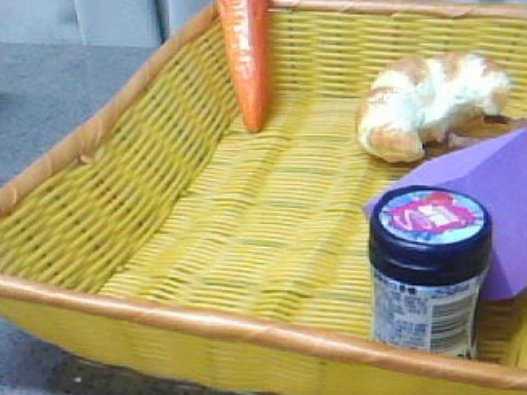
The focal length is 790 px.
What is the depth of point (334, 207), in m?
0.488
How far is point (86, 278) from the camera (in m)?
0.419
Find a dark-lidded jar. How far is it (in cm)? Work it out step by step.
Location: (429, 231)
Endpoints: (370, 260), (483, 278)
Apparent span = sqrt((483 - 370)**2 + (278 - 260)**2) = 114 px
True span ~ 4.4 cm
Depth = focal length * true span / apparent span = 790 * 4.4 / 114 = 30.5 cm
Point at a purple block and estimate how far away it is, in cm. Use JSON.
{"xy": [500, 171], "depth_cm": 35.6}
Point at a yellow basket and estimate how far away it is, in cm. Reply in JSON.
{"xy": [174, 244], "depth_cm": 46.1}
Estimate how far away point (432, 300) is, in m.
0.312
